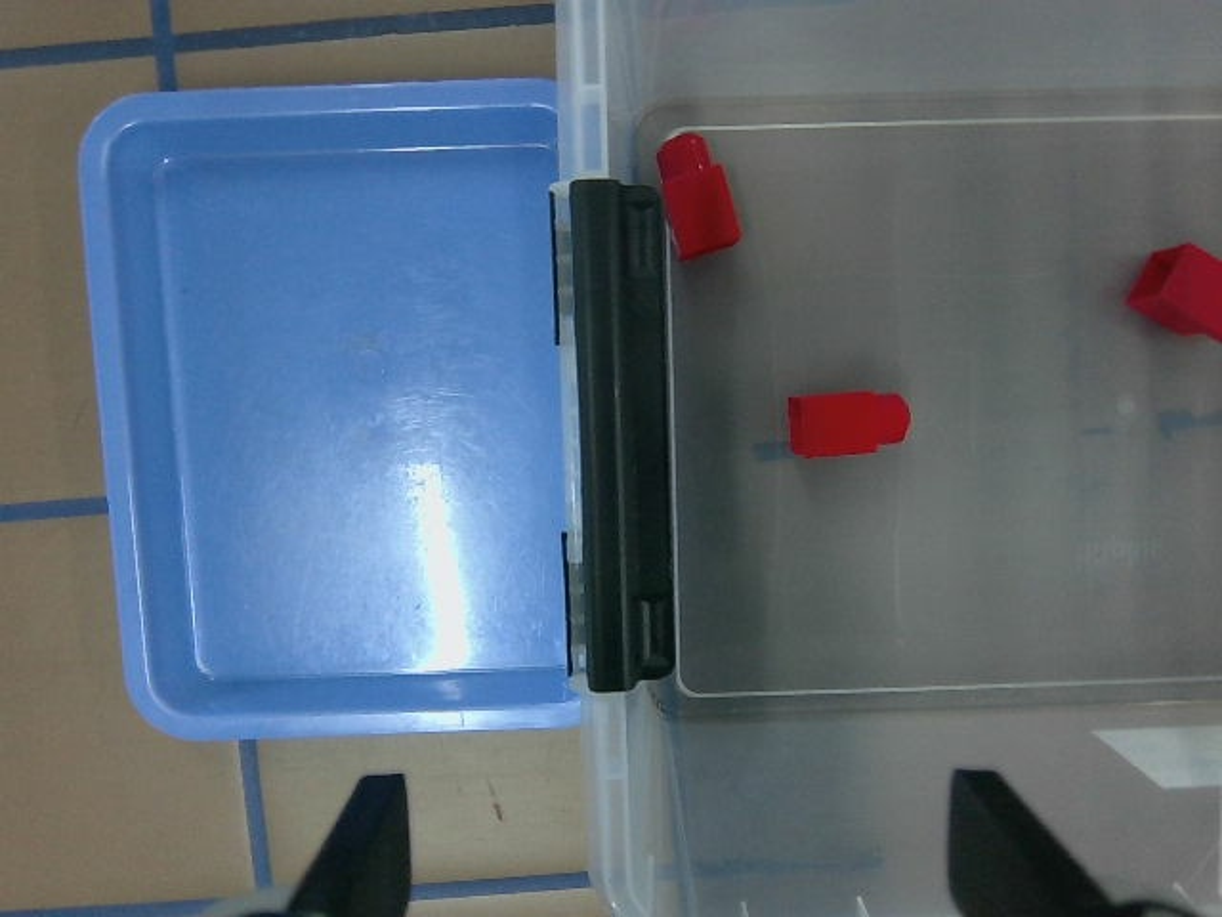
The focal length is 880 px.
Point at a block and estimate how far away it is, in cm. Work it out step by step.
Location: (850, 423)
Opposite edges: (790, 428), (911, 419)
Apparent span = sqrt((911 - 790)**2 + (428 - 419)**2) = 121 px
Physical span ~ 6.2 cm
Distance from the camera = focal length * physical span / apparent span = 880 * 6.2 / 121 = 45.1 cm
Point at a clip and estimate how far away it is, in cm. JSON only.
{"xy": [621, 430], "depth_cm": 30.9}
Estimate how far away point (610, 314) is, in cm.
30.5
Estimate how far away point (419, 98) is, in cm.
44.3
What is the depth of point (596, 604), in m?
0.32
